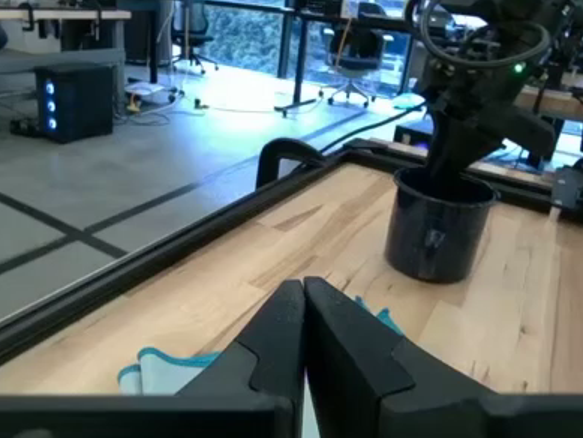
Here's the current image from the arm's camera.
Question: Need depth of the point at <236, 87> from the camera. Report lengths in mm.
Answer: 4900 mm.

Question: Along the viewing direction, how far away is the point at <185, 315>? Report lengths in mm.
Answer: 398 mm.

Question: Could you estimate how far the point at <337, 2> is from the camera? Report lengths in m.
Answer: 3.722 m.

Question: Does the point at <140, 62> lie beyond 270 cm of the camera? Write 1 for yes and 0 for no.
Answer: 1

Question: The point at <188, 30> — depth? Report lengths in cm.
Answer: 474.5 cm.

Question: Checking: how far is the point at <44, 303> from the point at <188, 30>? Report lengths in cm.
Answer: 486.6 cm.

